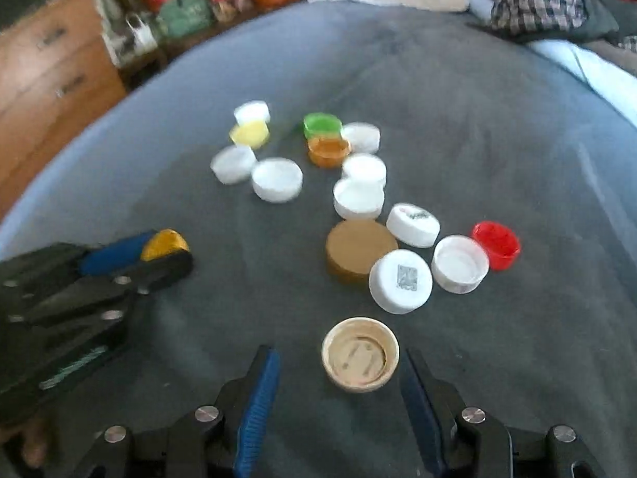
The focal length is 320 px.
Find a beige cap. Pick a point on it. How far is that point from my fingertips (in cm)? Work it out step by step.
Where the fingertips would meet: at (337, 356), depth ≈ 12.9 cm
Beige cap: at (360, 353), depth ≈ 13.2 cm
Ahead = object depth - fingertip depth = 13.2 - 12.9 = 0.3 cm
Right of the fingertips ≈ 0.9 cm
Down from the fingertips ≈ -0.1 cm
Straight-line distance = √(ahead² + right² + down²) = √(0.3² + 0.9² + (-0.1)²) = 1.0 cm
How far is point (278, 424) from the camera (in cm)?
12.4
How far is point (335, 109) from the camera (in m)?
0.268
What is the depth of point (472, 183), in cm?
20.9
